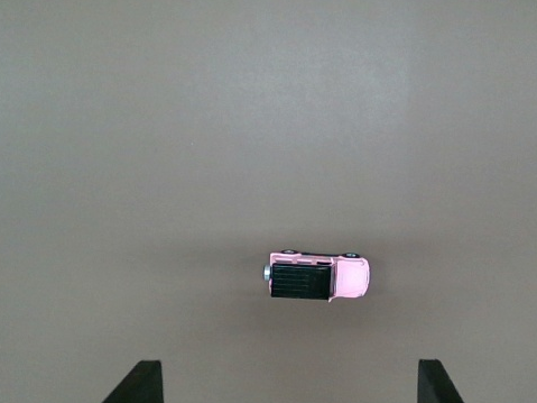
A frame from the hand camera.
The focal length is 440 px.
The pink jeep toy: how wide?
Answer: 0.05 m
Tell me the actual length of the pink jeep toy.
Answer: 0.13 m
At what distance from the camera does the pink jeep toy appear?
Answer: 0.52 m
